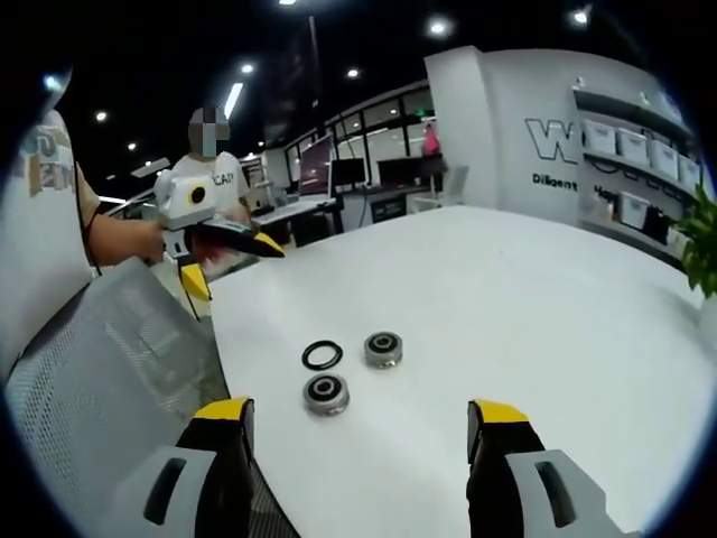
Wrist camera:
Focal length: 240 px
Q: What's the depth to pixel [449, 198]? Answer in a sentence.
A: The z-distance from the camera to pixel [449, 198] is 2.080 metres.
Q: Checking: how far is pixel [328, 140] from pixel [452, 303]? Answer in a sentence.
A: A string stretched from pixel [328, 140] to pixel [452, 303] would measure 0.661 metres.
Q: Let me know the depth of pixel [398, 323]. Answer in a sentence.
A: From the lens, pixel [398, 323] is about 0.309 metres away.
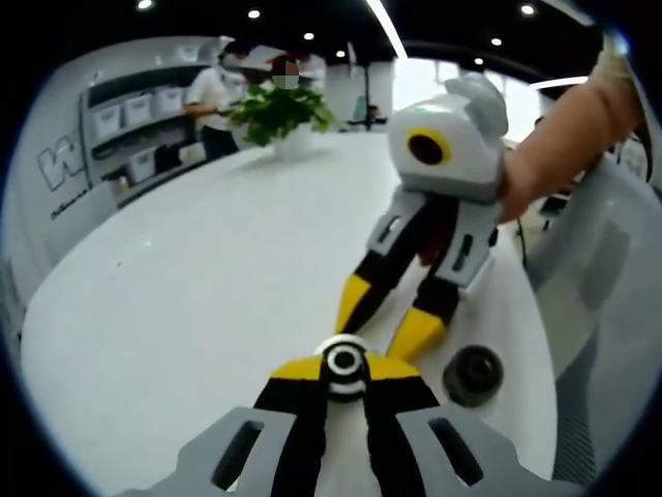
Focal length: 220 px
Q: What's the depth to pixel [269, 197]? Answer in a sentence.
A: The z-distance from the camera to pixel [269, 197] is 0.404 metres.
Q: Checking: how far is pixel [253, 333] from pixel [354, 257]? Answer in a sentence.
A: A string stretched from pixel [253, 333] to pixel [354, 257] would measure 0.129 metres.
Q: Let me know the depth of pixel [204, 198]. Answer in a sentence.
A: From the lens, pixel [204, 198] is about 0.450 metres away.
